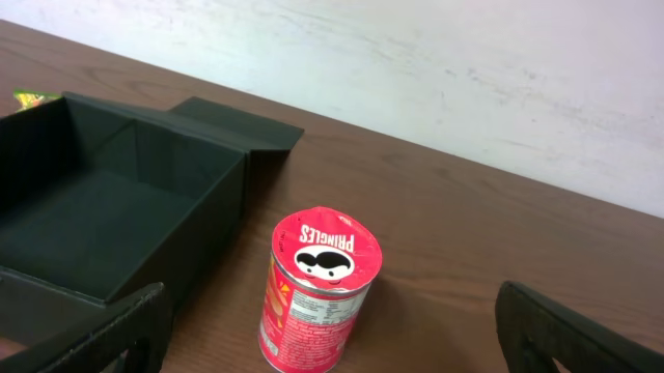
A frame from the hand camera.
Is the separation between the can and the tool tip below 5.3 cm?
nope
